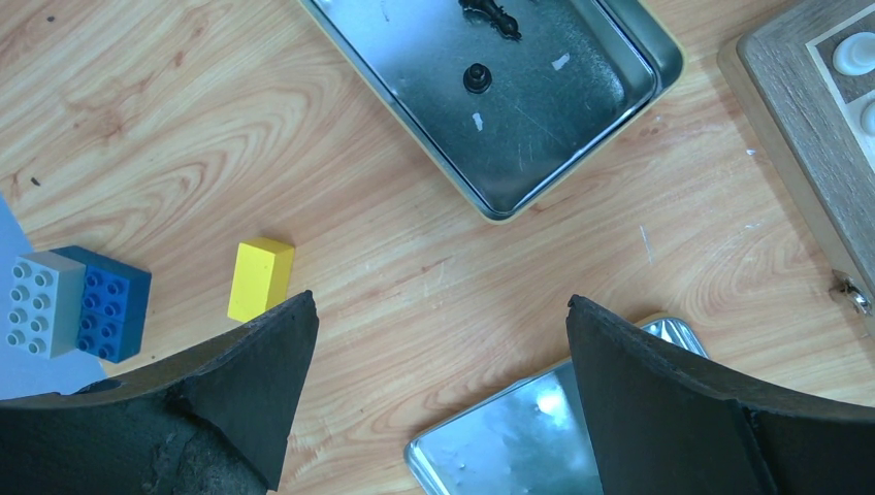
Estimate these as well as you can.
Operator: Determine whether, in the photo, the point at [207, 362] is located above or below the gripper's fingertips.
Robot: Below
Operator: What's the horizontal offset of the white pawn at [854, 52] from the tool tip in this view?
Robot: Right: 17.9 cm
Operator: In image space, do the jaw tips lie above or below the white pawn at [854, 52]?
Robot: Below
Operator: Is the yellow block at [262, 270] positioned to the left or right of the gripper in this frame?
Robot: Left
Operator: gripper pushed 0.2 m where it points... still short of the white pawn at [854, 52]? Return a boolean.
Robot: False
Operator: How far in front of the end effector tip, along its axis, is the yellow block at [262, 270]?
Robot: Around 7.9 cm
